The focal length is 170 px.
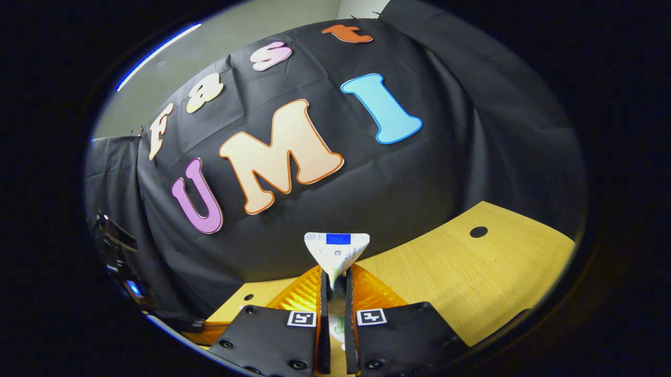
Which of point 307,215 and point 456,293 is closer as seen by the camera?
point 456,293

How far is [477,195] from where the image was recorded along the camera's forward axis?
483 millimetres

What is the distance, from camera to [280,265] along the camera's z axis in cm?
54.8

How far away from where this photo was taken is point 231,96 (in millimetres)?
458

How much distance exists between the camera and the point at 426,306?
5.6 cm

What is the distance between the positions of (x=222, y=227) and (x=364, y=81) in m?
0.793

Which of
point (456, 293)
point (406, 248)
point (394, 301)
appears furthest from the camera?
point (406, 248)

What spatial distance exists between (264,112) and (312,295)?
1.947 feet

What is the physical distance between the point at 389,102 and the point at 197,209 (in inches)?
32.38

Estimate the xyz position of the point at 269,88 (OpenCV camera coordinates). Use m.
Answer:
(-0.241, -0.428, 0.467)

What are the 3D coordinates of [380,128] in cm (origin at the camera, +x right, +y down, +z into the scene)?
(13.7, -22.5, 47.4)

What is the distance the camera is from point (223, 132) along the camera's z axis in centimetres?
47.2

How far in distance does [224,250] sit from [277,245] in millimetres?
262

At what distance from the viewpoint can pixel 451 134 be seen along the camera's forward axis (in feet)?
1.506

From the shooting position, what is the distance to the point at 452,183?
488mm

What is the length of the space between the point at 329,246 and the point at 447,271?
30.3 cm

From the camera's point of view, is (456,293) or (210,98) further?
(210,98)

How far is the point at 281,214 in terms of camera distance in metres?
0.522

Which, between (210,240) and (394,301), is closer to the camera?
(394,301)

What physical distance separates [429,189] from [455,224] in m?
0.158

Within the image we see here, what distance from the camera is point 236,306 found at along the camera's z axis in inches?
17.29

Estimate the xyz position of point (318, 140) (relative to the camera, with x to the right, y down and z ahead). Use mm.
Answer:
(-51, -182, 487)

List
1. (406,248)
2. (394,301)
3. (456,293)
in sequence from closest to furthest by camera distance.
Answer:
1. (394,301)
2. (456,293)
3. (406,248)
